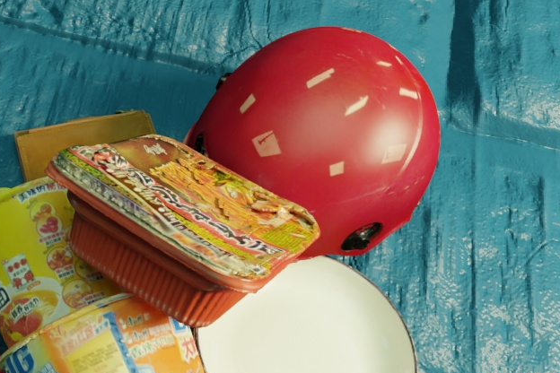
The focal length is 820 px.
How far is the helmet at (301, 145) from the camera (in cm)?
71.9
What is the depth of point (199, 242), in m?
0.551
